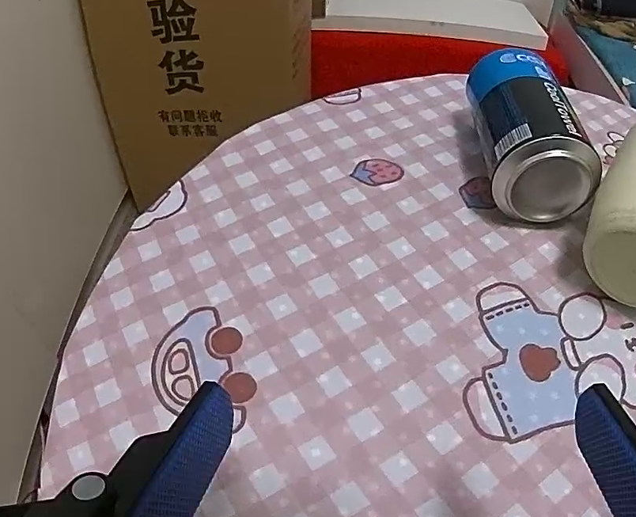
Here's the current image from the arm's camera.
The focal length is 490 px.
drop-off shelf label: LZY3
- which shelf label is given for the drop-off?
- the drop-off shelf label is LZY3.
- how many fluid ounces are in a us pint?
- 16 fluid ounces
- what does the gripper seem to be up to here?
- it looks like it's reaching over the table with its jaws open, perhaps to handle the can or the pale object next to it.
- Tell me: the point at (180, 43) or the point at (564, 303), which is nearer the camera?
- the point at (564, 303)
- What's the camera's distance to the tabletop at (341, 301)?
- ~23.7 centimetres
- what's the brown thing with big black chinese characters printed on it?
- it's a cardboard box.
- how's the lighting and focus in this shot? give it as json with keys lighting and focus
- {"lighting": "fairly even indoor light", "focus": "mostly clear, a bit soft"}
